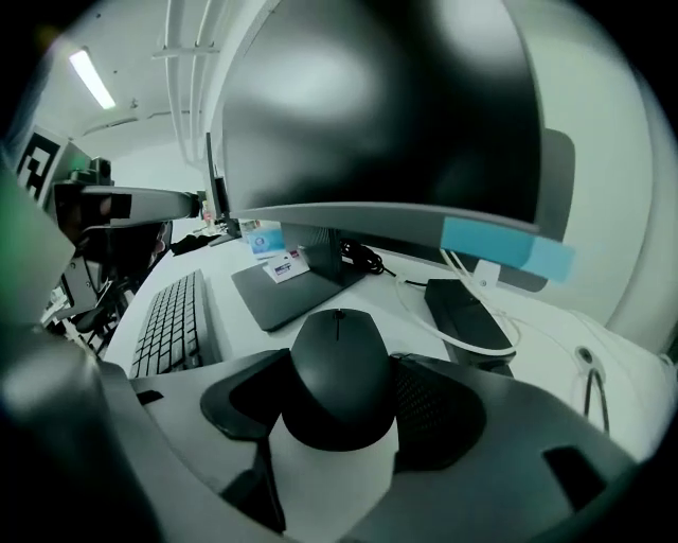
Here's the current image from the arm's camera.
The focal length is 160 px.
**Find a black mouse. Give the pixel, then the depth in metres.**
336,367, 0.08 m

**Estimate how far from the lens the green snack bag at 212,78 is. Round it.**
I don't see any green snack bag in this image.

**Is the camera more than 0.029 m away from the spot at pixel 384,163?**
yes

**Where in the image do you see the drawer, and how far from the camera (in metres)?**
I'd need a view that shows the drawer, and this one doesn't.

